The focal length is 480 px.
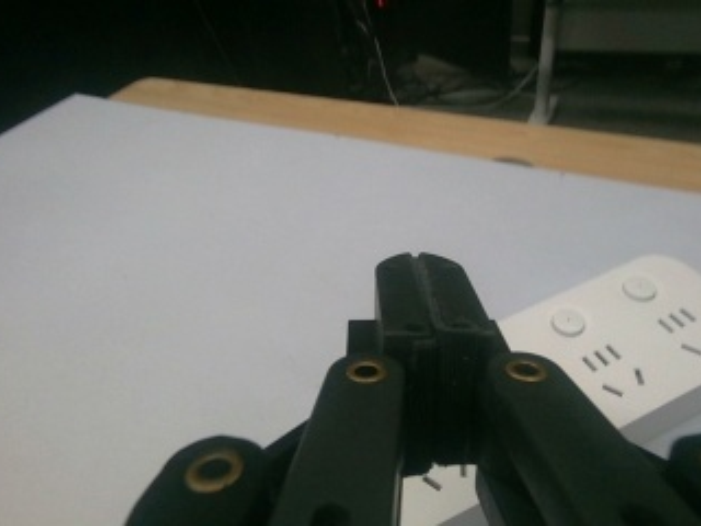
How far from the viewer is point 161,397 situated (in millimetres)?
265

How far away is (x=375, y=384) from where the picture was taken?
6.8cm

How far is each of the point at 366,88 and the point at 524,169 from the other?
1638 mm

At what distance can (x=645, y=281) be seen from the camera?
9.15 inches

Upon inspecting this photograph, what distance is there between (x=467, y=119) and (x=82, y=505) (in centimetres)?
43.4

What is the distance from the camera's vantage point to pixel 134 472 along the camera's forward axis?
0.236 meters

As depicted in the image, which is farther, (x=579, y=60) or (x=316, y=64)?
(x=579, y=60)

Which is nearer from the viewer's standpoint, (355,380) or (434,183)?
(355,380)

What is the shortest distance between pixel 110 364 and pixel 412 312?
0.263 metres

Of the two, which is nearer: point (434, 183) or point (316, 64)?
point (434, 183)

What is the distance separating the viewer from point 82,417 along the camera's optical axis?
10.40 inches

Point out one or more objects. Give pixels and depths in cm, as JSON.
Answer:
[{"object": "power strip", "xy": [634, 329], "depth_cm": 21.6}]

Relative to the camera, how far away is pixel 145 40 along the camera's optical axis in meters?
1.240

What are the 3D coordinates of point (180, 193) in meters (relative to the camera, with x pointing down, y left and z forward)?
(-0.060, 0.147, 0.418)

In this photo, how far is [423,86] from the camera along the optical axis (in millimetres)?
2057

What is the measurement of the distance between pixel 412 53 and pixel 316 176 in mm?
1972

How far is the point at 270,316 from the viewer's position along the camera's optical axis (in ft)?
0.975

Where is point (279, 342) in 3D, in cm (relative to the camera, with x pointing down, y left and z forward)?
(4.7, 4.1, 28.1)
